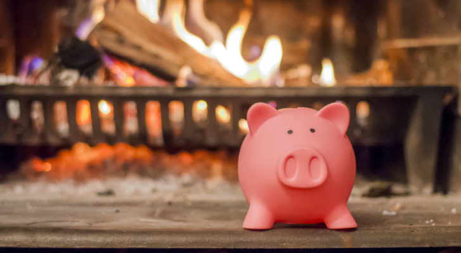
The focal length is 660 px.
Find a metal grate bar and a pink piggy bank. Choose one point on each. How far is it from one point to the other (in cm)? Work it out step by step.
Metal grate bar: pixel (119, 120), depth ≈ 79.6 cm
Pink piggy bank: pixel (297, 167), depth ≈ 54.9 cm
Difference in the image plane ≈ 19.4 cm
Depth difference = 79.6 - 54.9 = 24.7 cm
Distance = sqrt(difference in the image plane^2 + depth difference^2) = sqrt(19.4^2 + 24.7^2) = 31.4 cm
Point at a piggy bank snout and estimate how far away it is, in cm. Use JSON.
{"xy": [303, 168], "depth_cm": 54.9}
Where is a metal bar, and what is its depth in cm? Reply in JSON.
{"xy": [95, 121], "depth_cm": 79.5}
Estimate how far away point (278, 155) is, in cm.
55.4
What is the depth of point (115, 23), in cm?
88.4
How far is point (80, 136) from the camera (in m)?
0.80
